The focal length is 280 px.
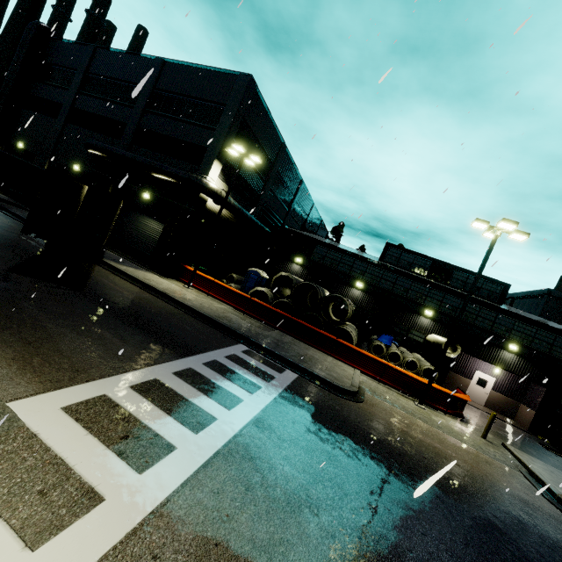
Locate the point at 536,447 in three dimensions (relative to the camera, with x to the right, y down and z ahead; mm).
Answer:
(15272, 9928, 16766)

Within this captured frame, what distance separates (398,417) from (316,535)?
8627 mm

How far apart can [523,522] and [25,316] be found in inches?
555

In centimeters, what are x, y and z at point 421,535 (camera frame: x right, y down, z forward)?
(270, 488, 539)

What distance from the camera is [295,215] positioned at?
125 ft

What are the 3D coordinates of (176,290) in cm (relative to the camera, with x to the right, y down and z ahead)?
(-605, 54, 1634)

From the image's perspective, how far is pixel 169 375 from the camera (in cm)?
722

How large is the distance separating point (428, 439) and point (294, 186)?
95.2ft

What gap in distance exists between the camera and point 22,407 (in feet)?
14.4

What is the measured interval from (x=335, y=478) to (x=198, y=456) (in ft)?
9.97

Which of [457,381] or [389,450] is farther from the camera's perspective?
[457,381]

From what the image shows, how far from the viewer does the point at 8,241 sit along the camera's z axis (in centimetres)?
1256

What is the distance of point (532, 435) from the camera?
2014cm

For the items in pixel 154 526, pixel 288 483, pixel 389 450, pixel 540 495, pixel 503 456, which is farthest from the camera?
pixel 503 456

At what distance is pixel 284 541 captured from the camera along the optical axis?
4.06 m

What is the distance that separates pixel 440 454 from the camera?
382 inches

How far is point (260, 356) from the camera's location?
463 inches

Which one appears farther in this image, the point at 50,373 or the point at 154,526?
the point at 50,373

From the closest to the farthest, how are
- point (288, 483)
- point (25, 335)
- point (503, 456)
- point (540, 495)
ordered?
1. point (288, 483)
2. point (25, 335)
3. point (540, 495)
4. point (503, 456)

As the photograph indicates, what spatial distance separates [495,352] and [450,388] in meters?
4.77

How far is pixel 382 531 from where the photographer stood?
505 cm

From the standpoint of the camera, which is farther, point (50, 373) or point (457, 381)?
point (457, 381)

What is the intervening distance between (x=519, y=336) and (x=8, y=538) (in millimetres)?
27915
